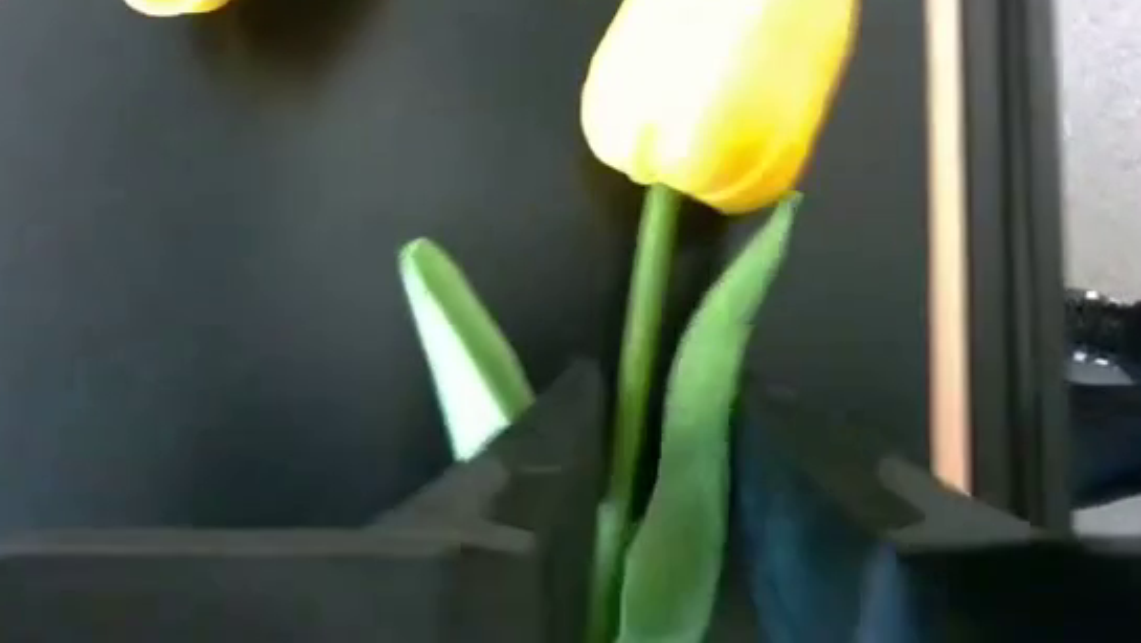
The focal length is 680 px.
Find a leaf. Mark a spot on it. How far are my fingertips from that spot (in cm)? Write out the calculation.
Where the fingertips would meet: pixel (663, 391), depth ≈ 11.0 cm
Leaf: pixel (484, 394), depth ≈ 9.0 cm
Forward = object depth − fingertip depth = 9.0 − 11.0 = -2.0 cm
Right of the fingertips ≈ -2.5 cm
Down from the fingertips ≈ -0.3 cm
Distance = √(forward² + right² + down²) = √((-2.0)² + (-2.5)² + (-0.3)²) = 3.2 cm
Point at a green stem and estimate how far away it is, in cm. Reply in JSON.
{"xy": [652, 258], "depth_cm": 9.8}
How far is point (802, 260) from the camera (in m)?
0.113
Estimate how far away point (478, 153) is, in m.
0.108
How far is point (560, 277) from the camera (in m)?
0.108
